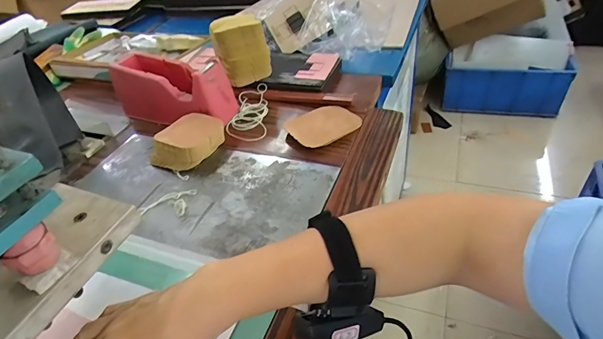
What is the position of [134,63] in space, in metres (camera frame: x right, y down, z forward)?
(-0.278, -0.176, 0.617)

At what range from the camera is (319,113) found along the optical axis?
0.57 metres

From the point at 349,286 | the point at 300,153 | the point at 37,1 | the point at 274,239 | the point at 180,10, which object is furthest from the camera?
the point at 37,1

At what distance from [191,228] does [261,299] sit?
200 mm

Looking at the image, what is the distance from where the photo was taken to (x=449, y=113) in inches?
77.56

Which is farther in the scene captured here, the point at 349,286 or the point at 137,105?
the point at 137,105

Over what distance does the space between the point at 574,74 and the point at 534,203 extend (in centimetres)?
226.9

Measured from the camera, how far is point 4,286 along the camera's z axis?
0.26 meters

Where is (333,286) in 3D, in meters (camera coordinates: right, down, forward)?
(0.023, 0.086, 0.271)

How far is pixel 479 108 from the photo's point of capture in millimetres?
2018

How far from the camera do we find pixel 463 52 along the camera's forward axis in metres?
1.95

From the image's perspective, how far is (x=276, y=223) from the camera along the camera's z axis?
42.5 cm

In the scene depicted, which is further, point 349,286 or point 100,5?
point 100,5

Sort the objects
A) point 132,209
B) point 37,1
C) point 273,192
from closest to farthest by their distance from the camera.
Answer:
point 132,209 < point 273,192 < point 37,1

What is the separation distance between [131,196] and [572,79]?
7.691 feet

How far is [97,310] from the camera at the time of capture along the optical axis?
0.36 m

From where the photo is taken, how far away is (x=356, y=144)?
52.4 centimetres

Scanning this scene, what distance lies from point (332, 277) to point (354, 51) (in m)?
0.55

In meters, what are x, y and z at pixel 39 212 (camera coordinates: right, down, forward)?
(-0.168, 0.027, 0.238)

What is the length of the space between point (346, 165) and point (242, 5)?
633 mm

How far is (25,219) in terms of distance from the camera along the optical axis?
23.3cm

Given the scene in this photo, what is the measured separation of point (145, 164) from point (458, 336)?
0.93 metres

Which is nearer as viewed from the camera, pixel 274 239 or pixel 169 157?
pixel 274 239
